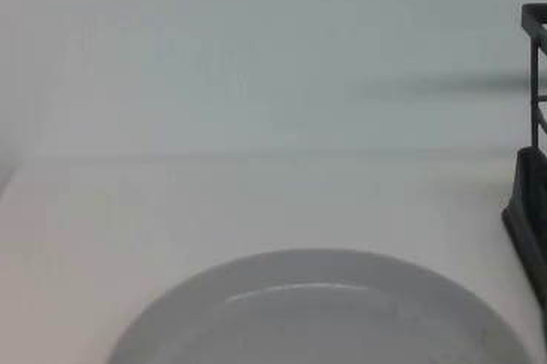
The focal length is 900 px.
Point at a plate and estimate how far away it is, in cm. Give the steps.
Pixel: (322, 330)
Edges: (133, 322), (506, 322)
Apparent span = 506 - 133 = 373 px
Actual span: about 18.2 cm
Distance = focal length * actual span / apparent span = 900 * 18.2 / 373 = 43.9 cm
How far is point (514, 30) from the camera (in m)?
0.577
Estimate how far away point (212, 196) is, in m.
0.574
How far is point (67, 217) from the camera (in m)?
0.558
